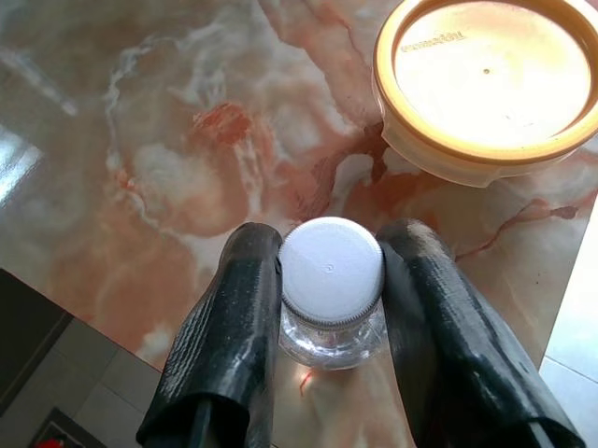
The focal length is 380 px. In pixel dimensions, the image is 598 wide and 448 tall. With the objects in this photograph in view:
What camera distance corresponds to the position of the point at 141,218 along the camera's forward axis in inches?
10.48

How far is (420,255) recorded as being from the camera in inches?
3.07

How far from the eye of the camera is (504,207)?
240mm

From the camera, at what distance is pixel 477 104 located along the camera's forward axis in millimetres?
206

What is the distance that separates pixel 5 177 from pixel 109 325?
0.491 feet

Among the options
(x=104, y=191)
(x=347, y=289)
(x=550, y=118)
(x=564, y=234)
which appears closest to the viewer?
(x=347, y=289)

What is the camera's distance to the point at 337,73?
0.283 meters

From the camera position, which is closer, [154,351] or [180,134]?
[154,351]

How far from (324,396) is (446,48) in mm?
214

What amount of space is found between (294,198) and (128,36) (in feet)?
0.683

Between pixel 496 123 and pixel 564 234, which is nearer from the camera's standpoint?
pixel 496 123

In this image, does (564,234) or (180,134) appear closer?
(564,234)

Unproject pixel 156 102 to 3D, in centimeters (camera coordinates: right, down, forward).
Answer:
(-11.5, -9.4, 29.4)

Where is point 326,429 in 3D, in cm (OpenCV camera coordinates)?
(1.3, 11.7, 21.2)

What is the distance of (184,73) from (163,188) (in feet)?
0.320

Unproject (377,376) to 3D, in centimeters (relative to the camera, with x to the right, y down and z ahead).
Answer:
(4.2, 8.9, 21.8)

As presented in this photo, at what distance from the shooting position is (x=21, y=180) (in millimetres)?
286

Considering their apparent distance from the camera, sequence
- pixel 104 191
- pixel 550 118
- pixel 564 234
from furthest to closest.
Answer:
1. pixel 104 191
2. pixel 564 234
3. pixel 550 118

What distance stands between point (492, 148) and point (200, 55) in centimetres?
23.1

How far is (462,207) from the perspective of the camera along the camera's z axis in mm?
243

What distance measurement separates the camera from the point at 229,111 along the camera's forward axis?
283mm

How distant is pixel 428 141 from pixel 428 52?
6.2 cm

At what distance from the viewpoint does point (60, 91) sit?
0.309 meters
